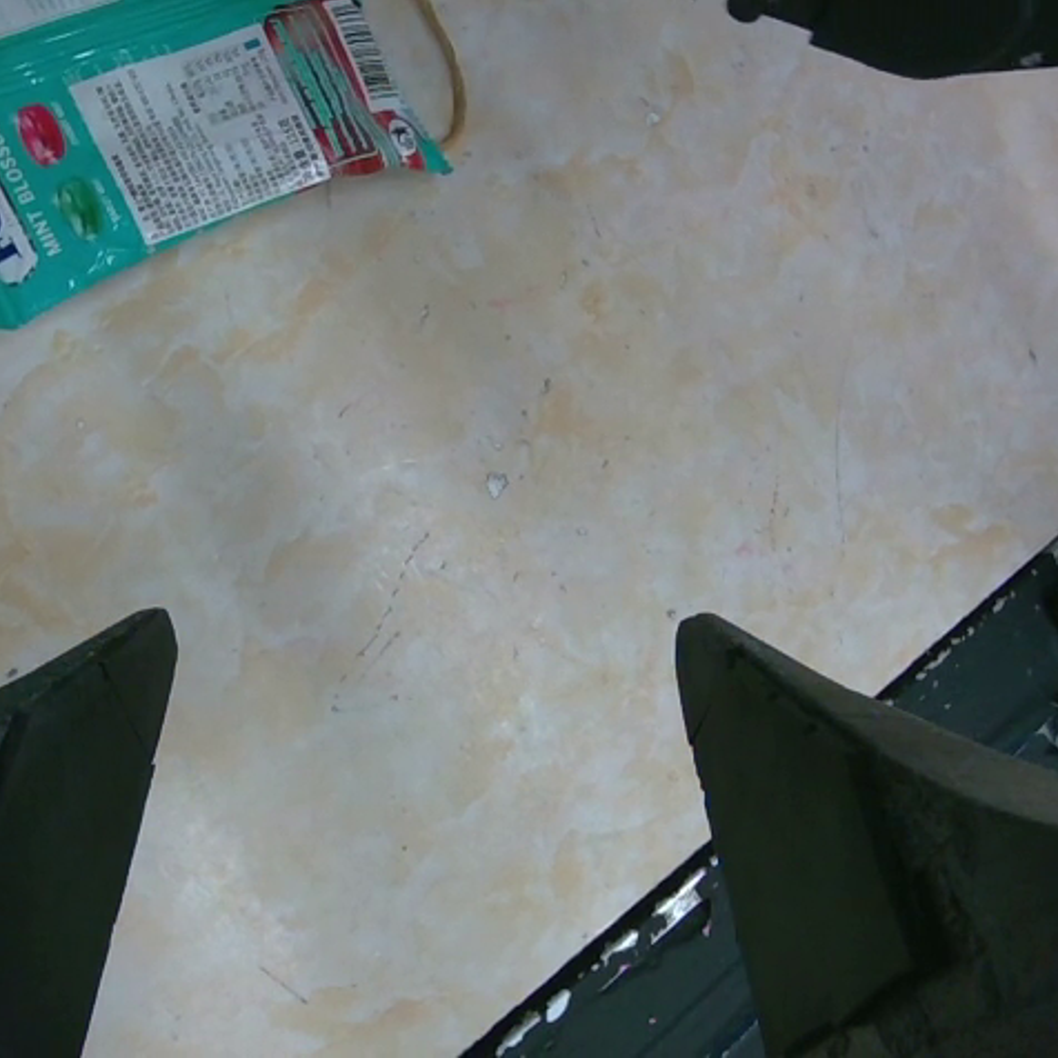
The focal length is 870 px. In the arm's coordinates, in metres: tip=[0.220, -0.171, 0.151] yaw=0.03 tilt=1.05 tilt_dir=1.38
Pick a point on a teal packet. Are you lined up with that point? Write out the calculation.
Teal packet: at (45, 136)
Spot straight below the gripper: (277, 640)
Offset right in the image ≈ -0.075 m
Offset up in the image ≈ 0.137 m
Image right, in the arm's axes = (cos(yaw), sin(yaw)) = (cos(0.03), sin(0.03)) = (1.000, 0.030)
Image up, in the arm's axes = (-sin(yaw), cos(yaw)) = (-0.030, 1.000)
Move = offset right × image right + offset up × image up = -0.075 × (1.000, 0.030) + 0.137 × (-0.030, 1.000) = (-0.079, 0.135) m
New position = tip + move = (0.220, -0.171) + (-0.079, 0.135) = (0.141, -0.036) m
Length of the move = √((-0.079)² + 0.135²) = 0.156 m
Lined up (within 0.02 m)? 0.156 ≥ 0.02, so no
